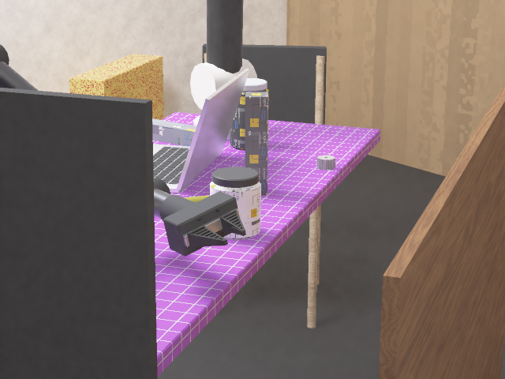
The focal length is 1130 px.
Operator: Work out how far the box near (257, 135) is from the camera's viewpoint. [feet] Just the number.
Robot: 6.9
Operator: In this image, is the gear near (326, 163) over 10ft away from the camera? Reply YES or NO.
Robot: NO
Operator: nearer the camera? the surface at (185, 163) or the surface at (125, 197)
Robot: surface at (125, 197)
